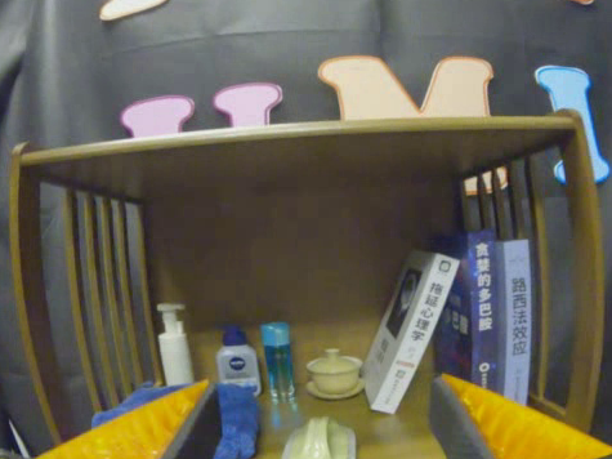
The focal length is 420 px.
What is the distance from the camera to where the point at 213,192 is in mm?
630

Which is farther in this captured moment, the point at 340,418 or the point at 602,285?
the point at 340,418

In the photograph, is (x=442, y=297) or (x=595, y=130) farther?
(x=595, y=130)

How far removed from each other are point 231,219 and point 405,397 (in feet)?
1.369

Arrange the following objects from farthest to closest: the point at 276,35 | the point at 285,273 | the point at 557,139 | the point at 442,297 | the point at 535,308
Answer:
1. the point at 276,35
2. the point at 285,273
3. the point at 442,297
4. the point at 535,308
5. the point at 557,139

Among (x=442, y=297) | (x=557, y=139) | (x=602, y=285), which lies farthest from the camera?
(x=442, y=297)

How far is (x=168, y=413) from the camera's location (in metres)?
0.118

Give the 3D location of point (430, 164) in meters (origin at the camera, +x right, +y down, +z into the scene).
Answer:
(0.161, -0.097, 0.523)

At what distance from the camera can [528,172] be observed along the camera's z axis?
0.452 m

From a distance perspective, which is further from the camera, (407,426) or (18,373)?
(18,373)

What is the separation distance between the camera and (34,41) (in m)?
0.693

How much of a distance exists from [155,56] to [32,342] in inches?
26.41

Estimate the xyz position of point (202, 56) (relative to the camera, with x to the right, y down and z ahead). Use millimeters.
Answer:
(-205, -386, 743)

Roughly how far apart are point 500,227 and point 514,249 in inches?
2.56

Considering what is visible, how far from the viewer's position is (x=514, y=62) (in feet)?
2.533

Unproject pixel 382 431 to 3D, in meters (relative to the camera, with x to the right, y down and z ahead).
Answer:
(0.089, 0.283, 0.455)

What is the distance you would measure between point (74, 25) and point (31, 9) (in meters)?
0.151

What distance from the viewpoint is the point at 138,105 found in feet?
2.399

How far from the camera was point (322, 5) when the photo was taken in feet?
2.503

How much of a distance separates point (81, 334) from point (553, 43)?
1.118 meters

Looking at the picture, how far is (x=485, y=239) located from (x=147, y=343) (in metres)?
0.522

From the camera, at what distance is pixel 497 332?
1.510ft

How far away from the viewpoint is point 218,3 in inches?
29.84
